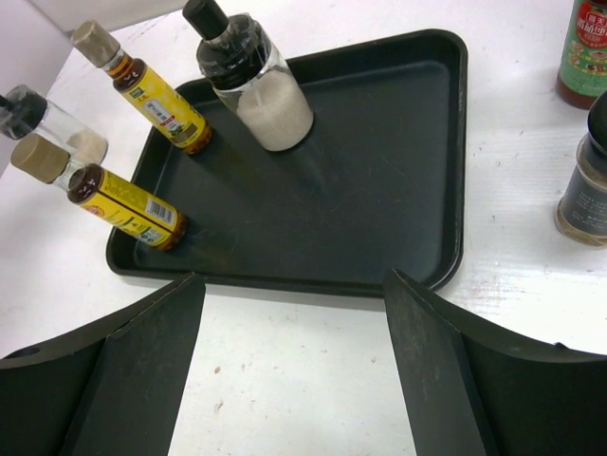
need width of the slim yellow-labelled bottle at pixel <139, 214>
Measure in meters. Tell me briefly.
Something like 0.036m.
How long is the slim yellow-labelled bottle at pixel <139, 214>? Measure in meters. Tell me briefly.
0.150m.
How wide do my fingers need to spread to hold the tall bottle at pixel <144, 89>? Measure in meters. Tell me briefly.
About 0.037m across.
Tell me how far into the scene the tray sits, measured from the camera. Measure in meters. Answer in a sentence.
I'd estimate 0.309m.
